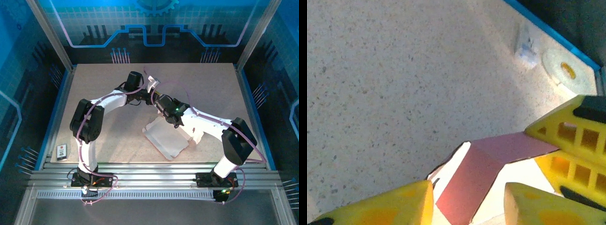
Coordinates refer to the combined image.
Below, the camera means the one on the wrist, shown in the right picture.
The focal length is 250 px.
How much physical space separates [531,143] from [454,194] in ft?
0.158

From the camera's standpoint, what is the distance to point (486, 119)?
32.3 cm

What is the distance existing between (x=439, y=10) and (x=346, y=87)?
21.9 centimetres

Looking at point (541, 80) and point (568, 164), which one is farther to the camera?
point (541, 80)

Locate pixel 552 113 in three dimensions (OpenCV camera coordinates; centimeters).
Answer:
(5.1, 0.1, 12.9)

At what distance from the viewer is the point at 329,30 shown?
0.900ft

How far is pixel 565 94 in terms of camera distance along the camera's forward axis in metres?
0.455

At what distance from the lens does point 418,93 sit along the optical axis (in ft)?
0.952

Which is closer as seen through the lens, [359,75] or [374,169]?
[374,169]

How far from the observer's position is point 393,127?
25.3 centimetres

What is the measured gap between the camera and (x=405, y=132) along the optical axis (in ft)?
0.845

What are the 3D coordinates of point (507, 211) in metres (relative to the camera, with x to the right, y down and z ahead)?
(0.018, 0.035, 0.088)

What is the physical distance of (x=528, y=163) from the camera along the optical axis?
0.131 metres

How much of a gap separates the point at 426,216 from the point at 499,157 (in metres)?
0.043

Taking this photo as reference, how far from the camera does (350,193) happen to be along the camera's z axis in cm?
20.5

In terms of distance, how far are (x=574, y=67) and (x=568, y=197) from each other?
454 mm

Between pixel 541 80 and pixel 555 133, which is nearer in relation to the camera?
pixel 555 133
